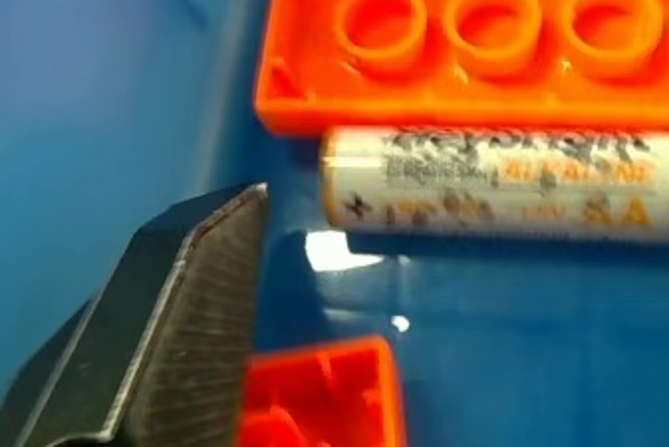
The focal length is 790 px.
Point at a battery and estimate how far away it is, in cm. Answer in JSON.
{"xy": [513, 181], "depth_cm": 10.4}
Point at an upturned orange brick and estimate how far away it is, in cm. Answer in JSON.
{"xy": [497, 48], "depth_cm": 11.1}
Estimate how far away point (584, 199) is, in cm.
10.2
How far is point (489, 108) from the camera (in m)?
0.106
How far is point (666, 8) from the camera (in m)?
0.107
